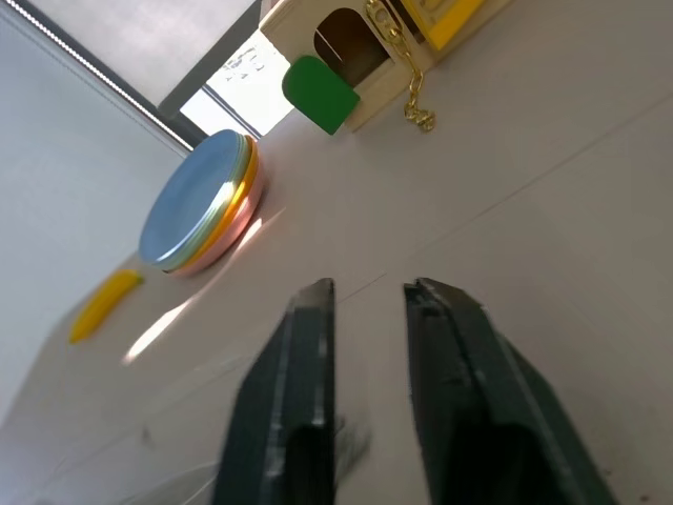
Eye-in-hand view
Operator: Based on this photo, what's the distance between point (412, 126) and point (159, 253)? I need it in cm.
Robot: 31.4
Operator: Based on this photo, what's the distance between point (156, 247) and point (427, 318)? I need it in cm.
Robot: 47.4
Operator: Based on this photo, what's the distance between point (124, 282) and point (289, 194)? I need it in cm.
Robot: 36.6
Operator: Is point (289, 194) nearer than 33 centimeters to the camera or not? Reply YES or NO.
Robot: NO
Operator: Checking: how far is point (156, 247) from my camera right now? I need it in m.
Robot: 0.493
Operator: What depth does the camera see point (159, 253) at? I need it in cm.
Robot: 47.8
